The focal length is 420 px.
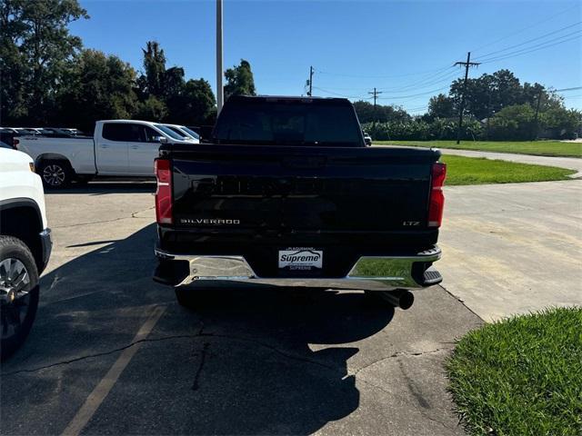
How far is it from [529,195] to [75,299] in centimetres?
1224

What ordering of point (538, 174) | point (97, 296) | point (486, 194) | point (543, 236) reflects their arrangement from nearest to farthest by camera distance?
point (97, 296)
point (543, 236)
point (486, 194)
point (538, 174)

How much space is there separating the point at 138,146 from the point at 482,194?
10.3m

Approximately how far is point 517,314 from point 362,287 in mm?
2216

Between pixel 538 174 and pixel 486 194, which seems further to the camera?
pixel 538 174

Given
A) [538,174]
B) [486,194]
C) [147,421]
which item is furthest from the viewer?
[538,174]

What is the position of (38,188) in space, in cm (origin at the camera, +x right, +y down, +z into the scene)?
(-223, -26, 374)

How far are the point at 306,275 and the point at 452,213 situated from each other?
7.54 meters

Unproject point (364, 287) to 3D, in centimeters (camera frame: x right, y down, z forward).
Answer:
(54, 52, 314)

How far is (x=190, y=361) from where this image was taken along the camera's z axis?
331 cm

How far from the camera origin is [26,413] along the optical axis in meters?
2.66

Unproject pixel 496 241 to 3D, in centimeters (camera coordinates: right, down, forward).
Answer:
(351, 40, 724)

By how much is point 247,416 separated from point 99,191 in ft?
37.6

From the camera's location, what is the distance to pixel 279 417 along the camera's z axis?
8.82ft

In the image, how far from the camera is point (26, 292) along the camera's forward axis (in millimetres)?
3500

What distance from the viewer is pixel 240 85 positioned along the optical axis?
169 ft

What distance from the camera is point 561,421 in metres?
2.60

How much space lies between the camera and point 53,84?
1970 inches

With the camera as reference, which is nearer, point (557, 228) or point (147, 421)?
point (147, 421)

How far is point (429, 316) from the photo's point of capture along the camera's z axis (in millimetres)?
4320

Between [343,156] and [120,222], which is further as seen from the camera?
[120,222]

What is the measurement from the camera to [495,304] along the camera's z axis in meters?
4.62

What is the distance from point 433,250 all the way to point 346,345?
3.74 feet
